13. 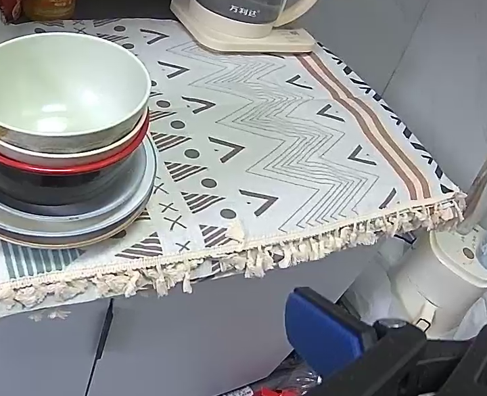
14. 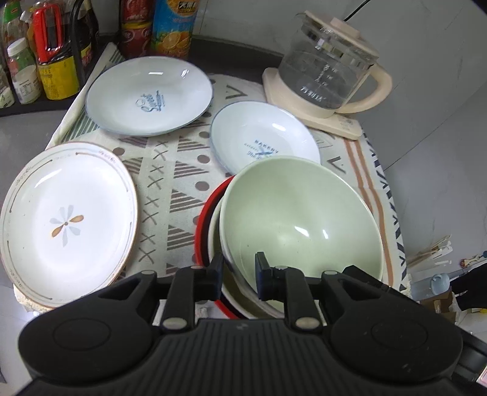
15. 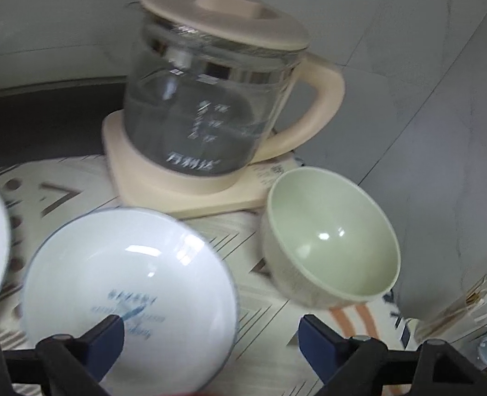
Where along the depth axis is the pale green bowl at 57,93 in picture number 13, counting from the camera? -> The pale green bowl at 57,93 in picture number 13 appears at a camera distance of 17.0 in.
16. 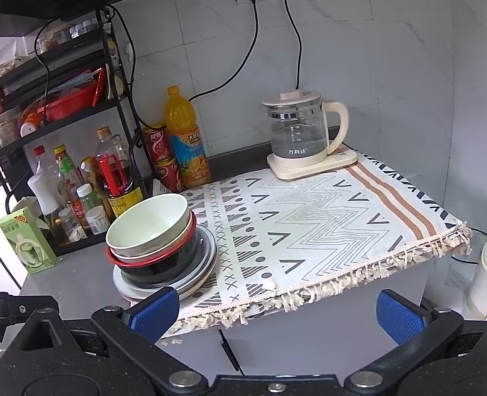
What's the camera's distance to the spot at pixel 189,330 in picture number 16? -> The spot at pixel 189,330 in picture number 16 lies at roughly 18.0 in from the camera.
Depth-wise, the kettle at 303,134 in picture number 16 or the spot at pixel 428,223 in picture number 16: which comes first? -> The kettle at 303,134 in picture number 16 and the spot at pixel 428,223 in picture number 16 differ in depth, and the closer of them is the spot at pixel 428,223 in picture number 16.
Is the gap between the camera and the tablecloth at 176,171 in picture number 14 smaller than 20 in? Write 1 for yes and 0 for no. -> 1
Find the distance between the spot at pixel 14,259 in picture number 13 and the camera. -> The spot at pixel 14,259 in picture number 13 has a depth from the camera of 15.3 in.
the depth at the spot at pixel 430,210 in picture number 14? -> The distance between the lens and the spot at pixel 430,210 in picture number 14 is 27.8 in.
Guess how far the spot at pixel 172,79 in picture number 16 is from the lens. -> The picture puts the spot at pixel 172,79 in picture number 16 at a depth of 30.3 in.
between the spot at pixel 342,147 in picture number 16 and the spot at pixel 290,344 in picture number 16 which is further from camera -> Measured from the camera, the farther of the spot at pixel 342,147 in picture number 16 and the spot at pixel 290,344 in picture number 16 is the spot at pixel 342,147 in picture number 16.
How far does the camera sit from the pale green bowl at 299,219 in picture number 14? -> The pale green bowl at 299,219 in picture number 14 lies at roughly 8.8 in from the camera.
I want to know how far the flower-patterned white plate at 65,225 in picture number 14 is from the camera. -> Looking through the camera, the flower-patterned white plate at 65,225 in picture number 14 is about 8.2 in away.
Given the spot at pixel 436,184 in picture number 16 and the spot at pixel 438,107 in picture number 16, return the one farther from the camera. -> Of the pair the spot at pixel 436,184 in picture number 16 and the spot at pixel 438,107 in picture number 16, the one farther out is the spot at pixel 436,184 in picture number 16.
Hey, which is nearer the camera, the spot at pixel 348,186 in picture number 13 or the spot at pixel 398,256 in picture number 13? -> Between the spot at pixel 348,186 in picture number 13 and the spot at pixel 398,256 in picture number 13, the one closer to the camera is the spot at pixel 348,186 in picture number 13.
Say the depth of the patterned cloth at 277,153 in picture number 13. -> The scene depth at the patterned cloth at 277,153 in picture number 13 is 24.0 in.
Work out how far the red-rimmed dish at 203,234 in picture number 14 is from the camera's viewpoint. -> The depth of the red-rimmed dish at 203,234 in picture number 14 is 7.0 in.
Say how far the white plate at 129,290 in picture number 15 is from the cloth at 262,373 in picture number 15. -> The actual distance between the white plate at 129,290 in picture number 15 and the cloth at 262,373 in picture number 15 is close to 5.3 in.
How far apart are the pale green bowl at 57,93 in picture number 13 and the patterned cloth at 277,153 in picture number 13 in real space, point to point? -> Taking depth into account, the pale green bowl at 57,93 in picture number 13 and the patterned cloth at 277,153 in picture number 13 are 10.9 in apart.
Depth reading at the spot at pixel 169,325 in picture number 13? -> The distance from the camera to the spot at pixel 169,325 in picture number 13 is 24.7 in.
